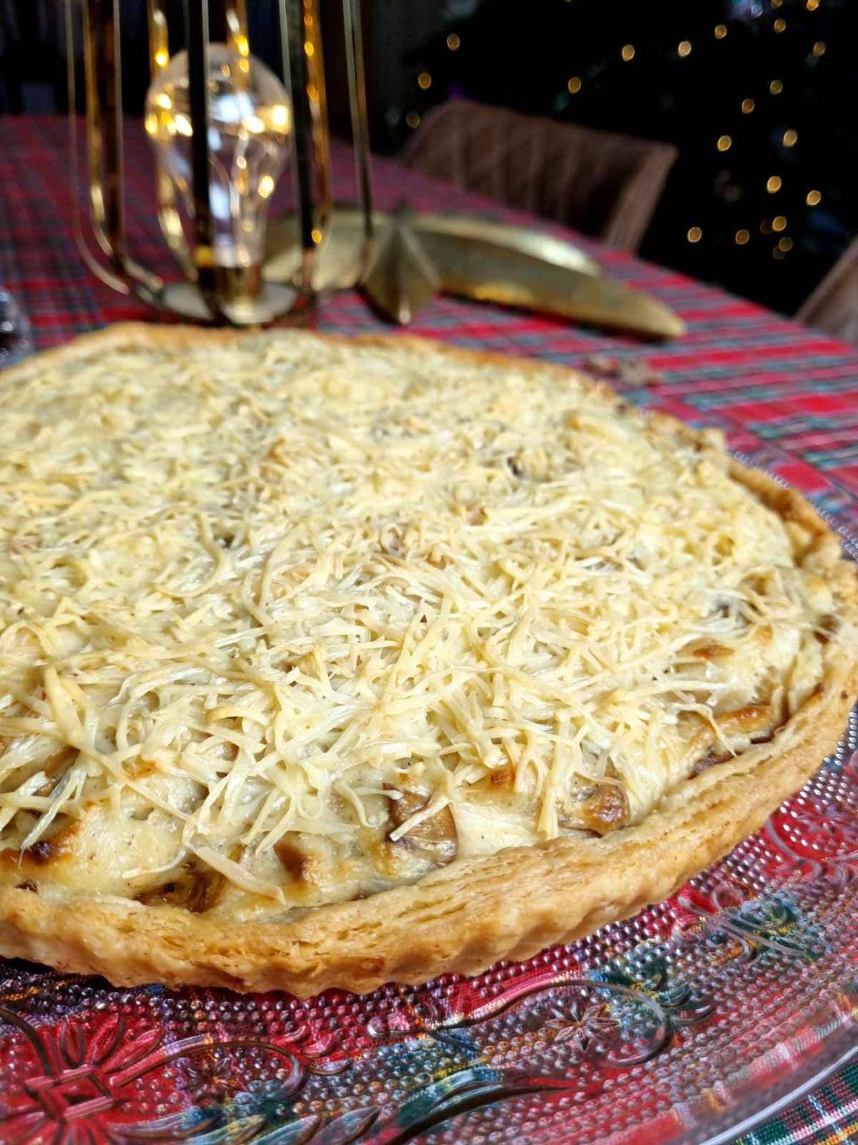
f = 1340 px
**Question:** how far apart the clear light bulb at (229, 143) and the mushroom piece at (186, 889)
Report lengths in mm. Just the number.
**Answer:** 317

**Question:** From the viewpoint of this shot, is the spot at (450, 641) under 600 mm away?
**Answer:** yes

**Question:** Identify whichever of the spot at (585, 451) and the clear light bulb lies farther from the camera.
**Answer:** clear light bulb

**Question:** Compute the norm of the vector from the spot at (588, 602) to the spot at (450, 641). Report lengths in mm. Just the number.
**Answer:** 44

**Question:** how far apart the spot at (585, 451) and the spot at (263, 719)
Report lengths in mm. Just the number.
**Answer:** 168

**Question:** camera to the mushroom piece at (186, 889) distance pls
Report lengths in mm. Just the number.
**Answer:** 341

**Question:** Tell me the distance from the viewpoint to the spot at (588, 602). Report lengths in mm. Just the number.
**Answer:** 387

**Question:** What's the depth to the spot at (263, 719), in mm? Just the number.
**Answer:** 347

